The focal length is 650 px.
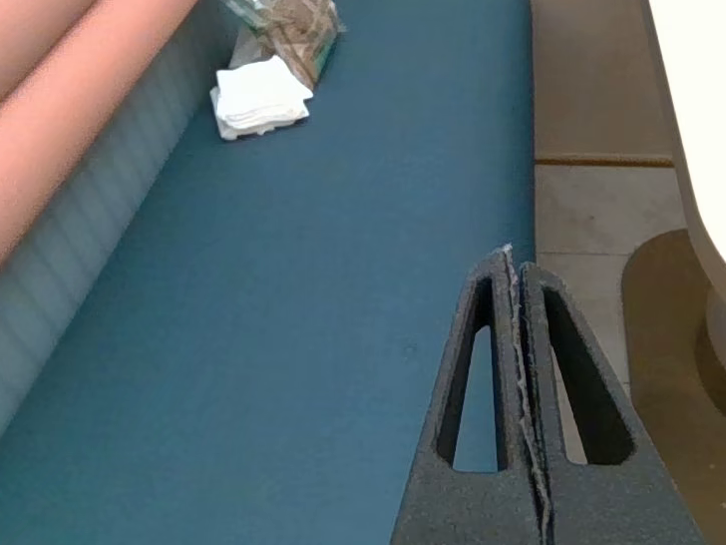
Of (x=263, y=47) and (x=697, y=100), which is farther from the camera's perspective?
(x=263, y=47)

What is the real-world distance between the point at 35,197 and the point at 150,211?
0.254 meters

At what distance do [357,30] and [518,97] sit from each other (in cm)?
38.2

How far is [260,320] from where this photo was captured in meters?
0.791

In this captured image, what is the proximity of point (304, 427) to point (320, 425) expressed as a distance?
0.056ft

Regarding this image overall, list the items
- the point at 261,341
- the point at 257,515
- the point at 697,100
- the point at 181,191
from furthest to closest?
the point at 181,191
the point at 261,341
the point at 257,515
the point at 697,100

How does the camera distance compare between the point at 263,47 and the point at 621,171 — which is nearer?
the point at 263,47

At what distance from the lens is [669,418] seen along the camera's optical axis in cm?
112.0

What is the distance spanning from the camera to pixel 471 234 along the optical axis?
2.732 feet

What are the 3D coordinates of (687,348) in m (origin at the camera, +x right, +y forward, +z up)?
(0.649, 1.216, -0.152)

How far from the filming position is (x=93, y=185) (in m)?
0.916

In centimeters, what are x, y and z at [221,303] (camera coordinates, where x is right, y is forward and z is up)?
(-16.8, 82.1, -3.9)

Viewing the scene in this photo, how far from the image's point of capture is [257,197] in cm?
95.7

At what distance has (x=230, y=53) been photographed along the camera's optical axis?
123.5 cm

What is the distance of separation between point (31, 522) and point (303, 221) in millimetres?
463

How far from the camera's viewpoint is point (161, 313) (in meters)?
0.829

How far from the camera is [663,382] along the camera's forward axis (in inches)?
46.30

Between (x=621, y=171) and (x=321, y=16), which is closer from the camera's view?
(x=321, y=16)

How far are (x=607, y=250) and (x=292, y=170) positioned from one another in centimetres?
86.9

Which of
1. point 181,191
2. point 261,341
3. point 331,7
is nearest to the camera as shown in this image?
point 261,341

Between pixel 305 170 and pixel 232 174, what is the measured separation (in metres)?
0.111

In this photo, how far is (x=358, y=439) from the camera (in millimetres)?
655

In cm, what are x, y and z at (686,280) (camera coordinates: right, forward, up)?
(70.6, 133.3, -1.7)
